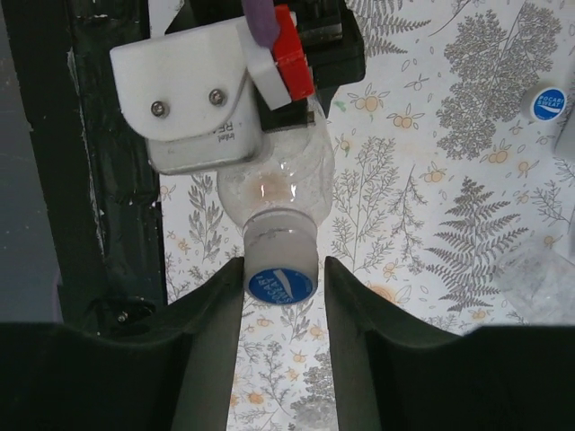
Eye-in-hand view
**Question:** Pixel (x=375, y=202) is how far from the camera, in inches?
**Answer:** around 13.8 in

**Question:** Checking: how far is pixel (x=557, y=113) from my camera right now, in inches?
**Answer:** around 11.6 in

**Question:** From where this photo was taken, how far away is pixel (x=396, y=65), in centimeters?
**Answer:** around 29.9 cm

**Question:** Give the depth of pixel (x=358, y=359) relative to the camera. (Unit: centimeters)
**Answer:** around 8.3 cm

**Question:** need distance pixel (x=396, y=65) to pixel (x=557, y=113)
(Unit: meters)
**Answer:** around 0.141 m

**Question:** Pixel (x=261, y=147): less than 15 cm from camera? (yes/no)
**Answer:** yes

